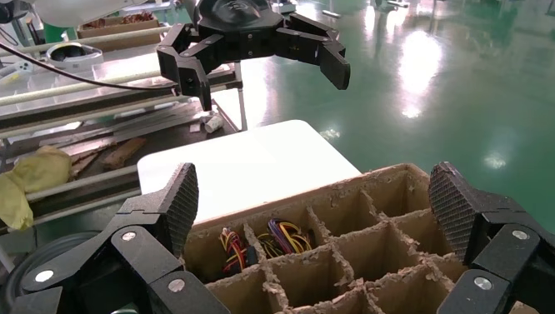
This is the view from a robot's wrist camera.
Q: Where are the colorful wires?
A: In the divided cardboard box
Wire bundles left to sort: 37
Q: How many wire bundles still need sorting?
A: There are 37 wire bundles left to sort.
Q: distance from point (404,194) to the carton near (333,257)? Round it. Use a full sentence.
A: A string stretched from point (404,194) to the carton near (333,257) would measure 0.20 m.
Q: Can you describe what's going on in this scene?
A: Black gripper fingers reach in over a divided cardboard box, with a plain white surface just behind it. Some compartments hold colorful wires. A cluttered metal rack stands to the left, and a shiny green floor stretches into the background.
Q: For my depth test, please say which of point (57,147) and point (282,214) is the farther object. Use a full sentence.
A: Between point (57,147) and point (282,214), the greater distance from the camera belongs to point (57,147).
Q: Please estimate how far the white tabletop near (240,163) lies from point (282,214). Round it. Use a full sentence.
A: Going straight from the white tabletop near (240,163) to point (282,214) covers 0.61 m.
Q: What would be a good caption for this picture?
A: A black robotic gripper hovers near a sectioned cardboard box in an industrial workspace.
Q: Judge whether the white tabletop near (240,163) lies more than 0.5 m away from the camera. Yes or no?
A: Yes
